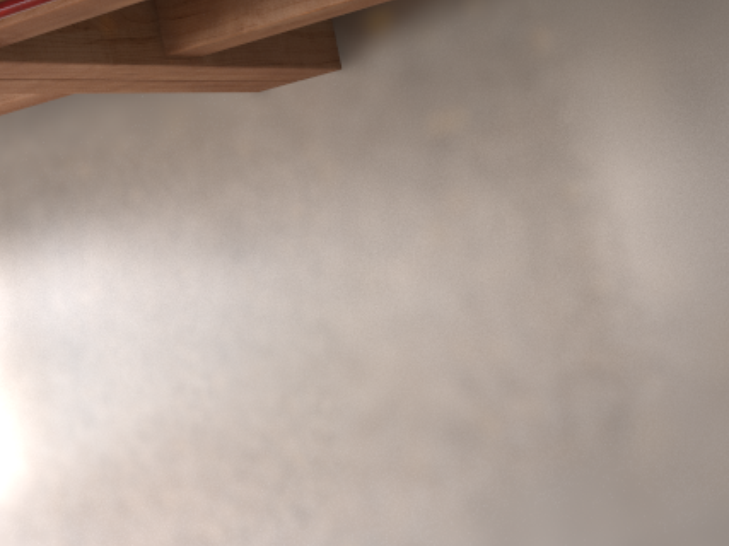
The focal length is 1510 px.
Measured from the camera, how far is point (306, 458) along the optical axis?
838 centimetres

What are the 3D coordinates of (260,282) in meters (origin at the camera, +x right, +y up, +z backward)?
(-0.58, -0.05, -8.39)

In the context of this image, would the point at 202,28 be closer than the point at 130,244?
Yes

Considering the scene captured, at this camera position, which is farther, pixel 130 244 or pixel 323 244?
pixel 130 244

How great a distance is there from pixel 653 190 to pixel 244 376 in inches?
98.3

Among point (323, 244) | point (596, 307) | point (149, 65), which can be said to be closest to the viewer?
point (149, 65)

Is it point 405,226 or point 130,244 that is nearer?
point 405,226

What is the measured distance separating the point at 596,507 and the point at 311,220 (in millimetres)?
2093

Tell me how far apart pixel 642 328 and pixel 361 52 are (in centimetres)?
202

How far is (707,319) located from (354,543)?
2.28 metres

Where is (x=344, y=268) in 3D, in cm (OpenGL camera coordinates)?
(-11, 2, -817)

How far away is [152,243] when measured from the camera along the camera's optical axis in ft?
28.4

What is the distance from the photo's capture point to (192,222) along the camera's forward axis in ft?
28.0

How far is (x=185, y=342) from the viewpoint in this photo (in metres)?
8.65

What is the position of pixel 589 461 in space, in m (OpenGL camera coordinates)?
(1.11, -0.94, -7.71)

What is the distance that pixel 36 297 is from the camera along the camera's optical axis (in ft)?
29.8

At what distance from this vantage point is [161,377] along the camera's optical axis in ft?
28.7

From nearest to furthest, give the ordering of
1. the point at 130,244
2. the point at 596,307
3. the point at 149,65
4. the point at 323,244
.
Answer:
the point at 149,65 → the point at 596,307 → the point at 323,244 → the point at 130,244

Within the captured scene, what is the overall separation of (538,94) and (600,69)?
1.07 ft

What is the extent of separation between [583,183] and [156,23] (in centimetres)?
233

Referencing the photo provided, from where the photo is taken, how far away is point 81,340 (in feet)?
29.4

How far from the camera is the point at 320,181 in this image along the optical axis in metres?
8.18

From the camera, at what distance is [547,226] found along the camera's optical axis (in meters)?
7.67
